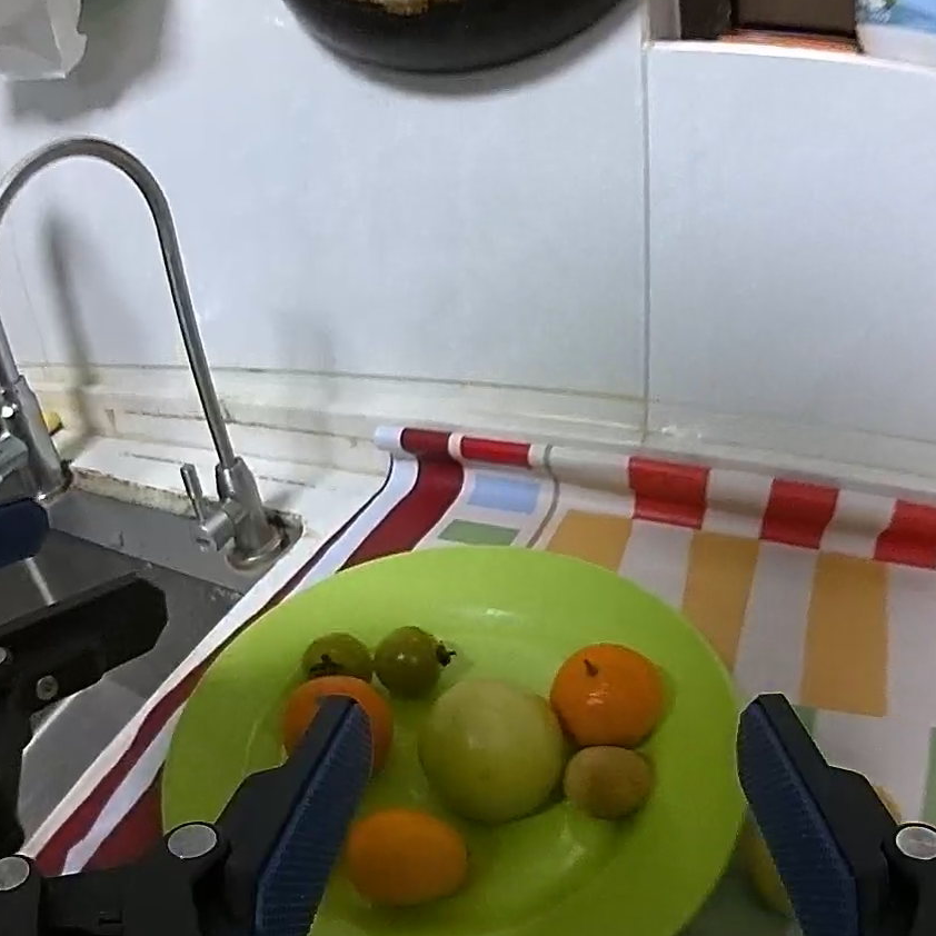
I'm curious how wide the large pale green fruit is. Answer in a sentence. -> The estimated width of the large pale green fruit is 4.7 cm.
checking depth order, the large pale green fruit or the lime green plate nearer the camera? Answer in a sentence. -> Looking at the large pale green fruit and the lime green plate, what sits nearer the lens is the lime green plate.
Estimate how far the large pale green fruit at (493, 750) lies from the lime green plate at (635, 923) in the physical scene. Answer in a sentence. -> distance from the lime green plate to the large pale green fruit is roughly 7.2 cm
